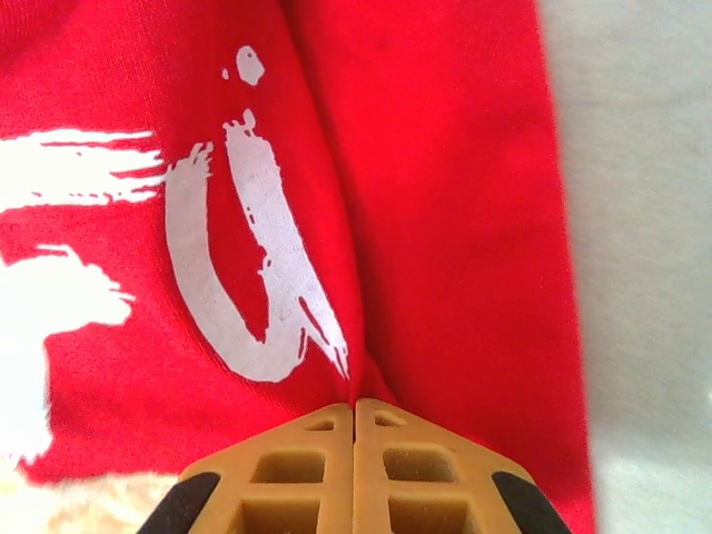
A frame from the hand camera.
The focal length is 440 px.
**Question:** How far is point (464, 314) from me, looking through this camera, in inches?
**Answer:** 3.5 in

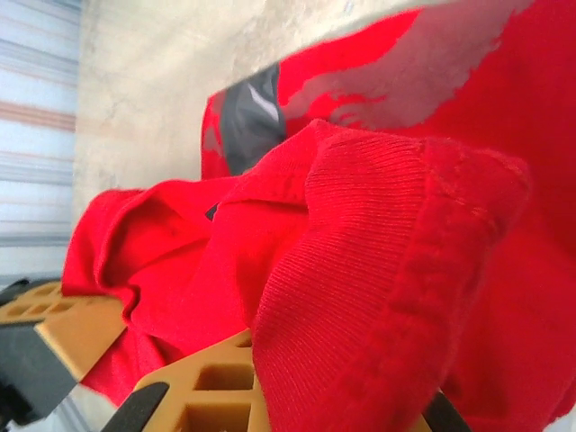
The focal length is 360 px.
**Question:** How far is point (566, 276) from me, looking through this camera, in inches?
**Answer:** 4.3 in

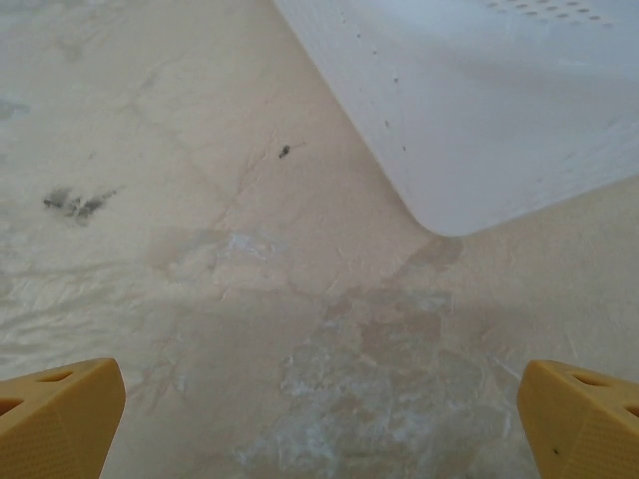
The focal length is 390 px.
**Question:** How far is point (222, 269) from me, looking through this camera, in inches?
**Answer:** 6.2 in

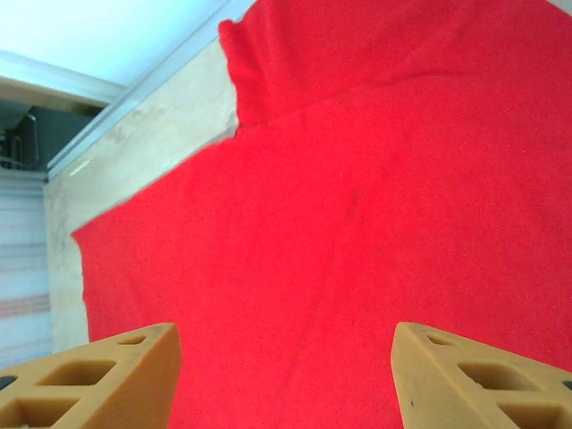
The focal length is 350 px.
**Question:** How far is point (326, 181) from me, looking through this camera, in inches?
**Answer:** 10.5 in

